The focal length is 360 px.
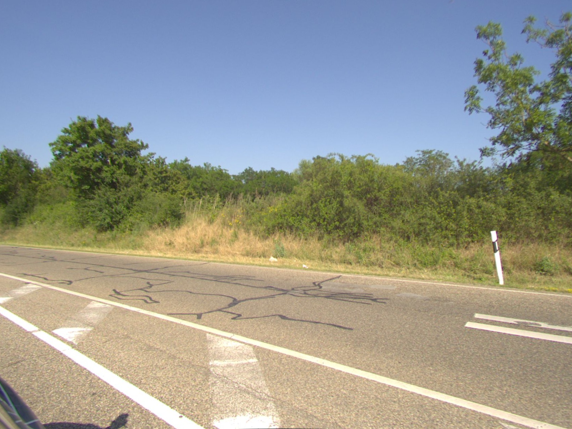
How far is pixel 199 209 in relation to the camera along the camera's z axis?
2038cm

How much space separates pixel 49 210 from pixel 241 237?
23810mm

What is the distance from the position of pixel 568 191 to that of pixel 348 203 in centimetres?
615

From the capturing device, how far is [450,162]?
41.1m

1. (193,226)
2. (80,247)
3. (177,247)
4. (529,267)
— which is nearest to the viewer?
(529,267)

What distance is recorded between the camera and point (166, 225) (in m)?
20.6

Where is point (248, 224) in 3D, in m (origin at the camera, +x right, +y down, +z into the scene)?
(-1.76, 0.44, 16.71)

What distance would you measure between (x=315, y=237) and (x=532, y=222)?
7.20 metres

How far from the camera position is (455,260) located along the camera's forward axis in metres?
10.2

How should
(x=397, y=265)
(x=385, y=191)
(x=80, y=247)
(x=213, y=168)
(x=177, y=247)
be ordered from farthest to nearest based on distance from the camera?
1. (x=213, y=168)
2. (x=80, y=247)
3. (x=177, y=247)
4. (x=385, y=191)
5. (x=397, y=265)

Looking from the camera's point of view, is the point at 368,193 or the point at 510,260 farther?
the point at 368,193

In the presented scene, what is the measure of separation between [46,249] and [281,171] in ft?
126

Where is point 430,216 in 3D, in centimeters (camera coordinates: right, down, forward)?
(473, 5, 1169)

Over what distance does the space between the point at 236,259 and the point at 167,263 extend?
2.42m

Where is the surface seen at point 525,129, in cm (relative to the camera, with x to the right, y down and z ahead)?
(768, -265, 1144)

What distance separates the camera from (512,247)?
33.3 ft

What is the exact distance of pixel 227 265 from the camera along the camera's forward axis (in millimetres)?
11493

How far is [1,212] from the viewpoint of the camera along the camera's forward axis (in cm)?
3365

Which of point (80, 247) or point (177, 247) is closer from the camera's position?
point (177, 247)

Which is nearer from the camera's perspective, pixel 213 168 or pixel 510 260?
pixel 510 260

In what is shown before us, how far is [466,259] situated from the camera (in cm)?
1001

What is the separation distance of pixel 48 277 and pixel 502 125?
14.1 metres

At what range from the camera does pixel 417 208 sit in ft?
41.7
